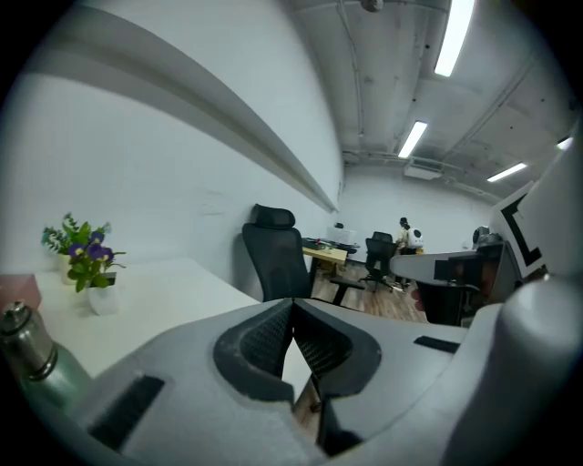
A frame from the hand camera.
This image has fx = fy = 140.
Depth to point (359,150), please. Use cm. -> about 335.0 centimeters
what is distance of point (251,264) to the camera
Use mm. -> about 996 millimeters
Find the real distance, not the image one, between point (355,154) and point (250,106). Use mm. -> about 4129 millimeters
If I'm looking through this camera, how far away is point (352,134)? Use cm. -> about 279.8 centimeters
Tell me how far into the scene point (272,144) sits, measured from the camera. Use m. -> about 0.862 meters
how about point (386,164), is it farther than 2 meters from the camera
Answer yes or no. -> yes
